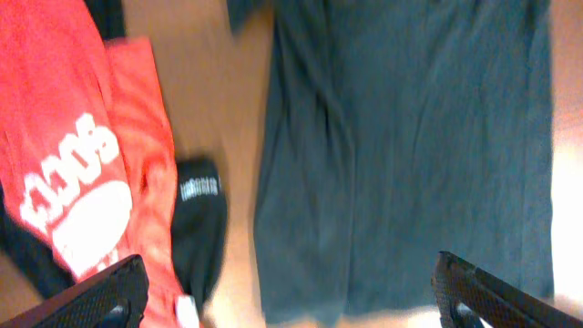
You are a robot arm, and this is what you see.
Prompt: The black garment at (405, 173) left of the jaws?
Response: No.

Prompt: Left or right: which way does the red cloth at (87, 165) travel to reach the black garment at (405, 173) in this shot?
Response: Right.

